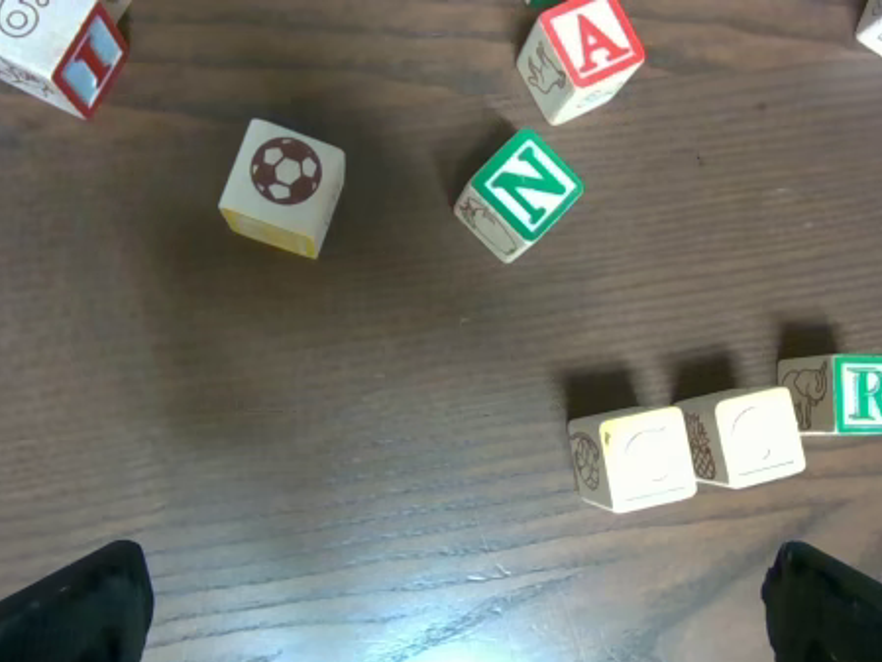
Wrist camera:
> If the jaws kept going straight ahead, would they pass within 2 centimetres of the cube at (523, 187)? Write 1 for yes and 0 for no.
0
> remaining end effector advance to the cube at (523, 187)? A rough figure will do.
about 14 centimetres
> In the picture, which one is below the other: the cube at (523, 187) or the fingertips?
the fingertips
